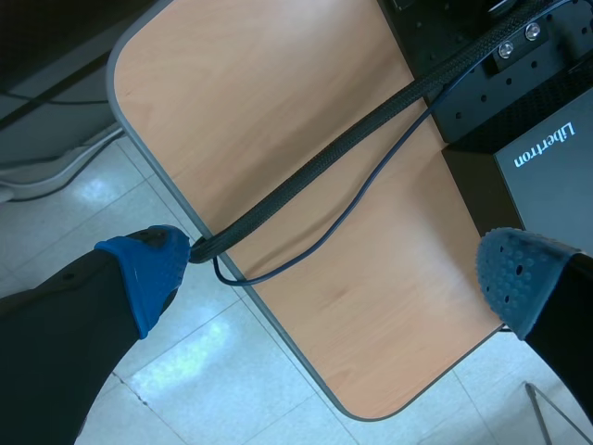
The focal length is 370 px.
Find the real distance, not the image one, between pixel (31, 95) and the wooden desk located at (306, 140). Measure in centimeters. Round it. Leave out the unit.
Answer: 40
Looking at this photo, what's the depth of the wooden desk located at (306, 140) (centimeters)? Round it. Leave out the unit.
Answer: 33
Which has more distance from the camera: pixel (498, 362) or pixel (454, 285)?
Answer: pixel (498, 362)
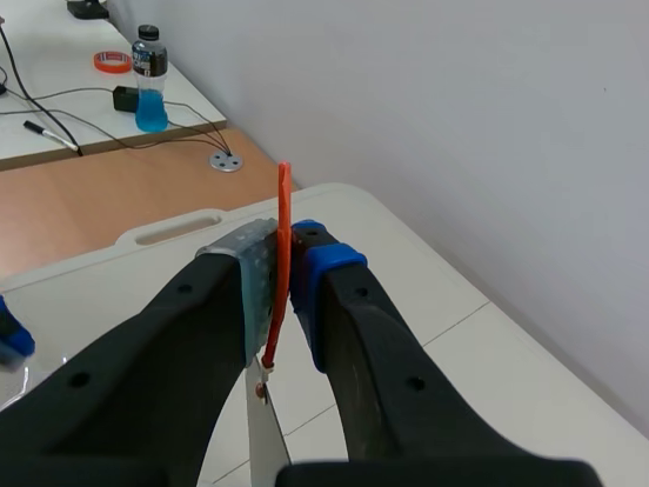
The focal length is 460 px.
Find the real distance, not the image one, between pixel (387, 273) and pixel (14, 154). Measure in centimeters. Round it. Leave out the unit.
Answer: 75
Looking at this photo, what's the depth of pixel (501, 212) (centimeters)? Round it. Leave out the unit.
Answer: 65
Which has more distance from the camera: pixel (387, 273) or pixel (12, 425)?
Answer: pixel (387, 273)
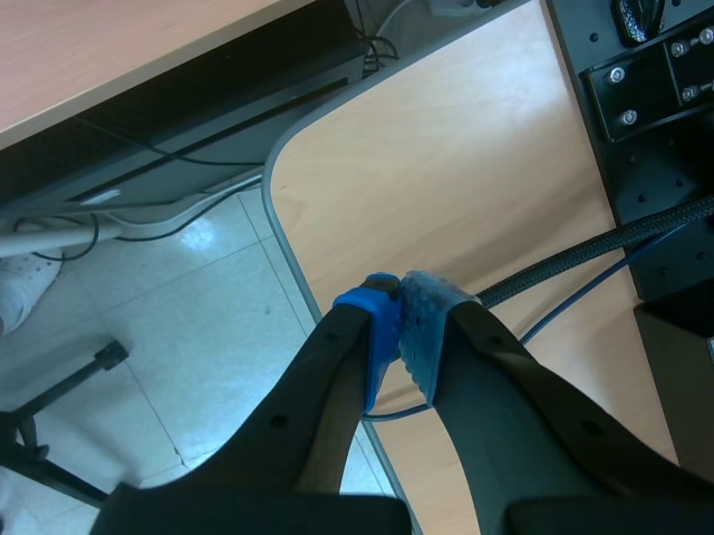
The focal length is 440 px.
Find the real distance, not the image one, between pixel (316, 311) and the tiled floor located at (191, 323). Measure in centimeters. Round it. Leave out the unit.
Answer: 90
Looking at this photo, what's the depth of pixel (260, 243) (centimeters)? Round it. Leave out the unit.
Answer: 110
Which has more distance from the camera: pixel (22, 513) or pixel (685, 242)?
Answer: pixel (22, 513)
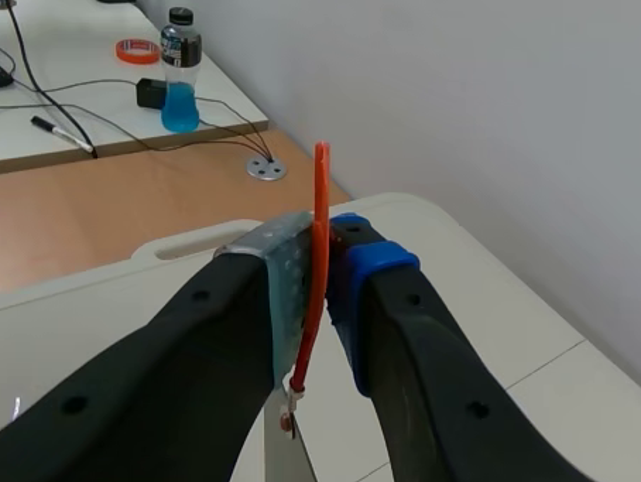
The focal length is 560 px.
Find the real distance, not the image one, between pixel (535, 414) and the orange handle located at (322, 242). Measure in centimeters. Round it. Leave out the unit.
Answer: 41
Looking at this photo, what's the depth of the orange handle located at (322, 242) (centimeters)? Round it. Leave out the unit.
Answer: 12
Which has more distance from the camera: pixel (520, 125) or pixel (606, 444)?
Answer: pixel (520, 125)
